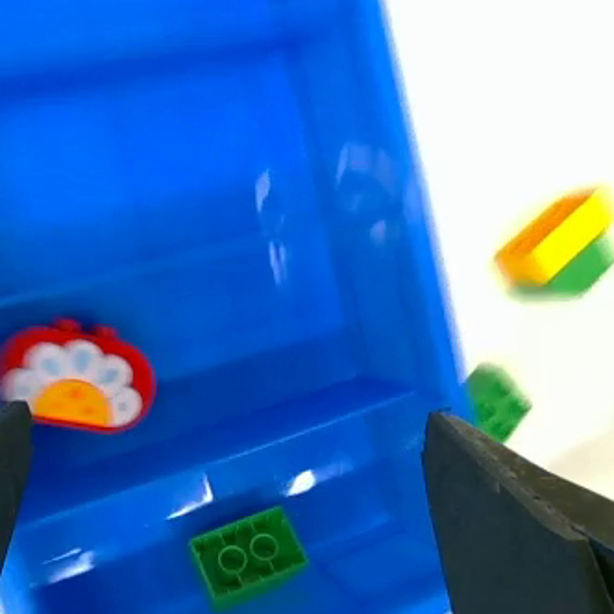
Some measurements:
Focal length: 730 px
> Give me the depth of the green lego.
Its depth is about 338 mm.
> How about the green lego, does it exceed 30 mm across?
Yes.
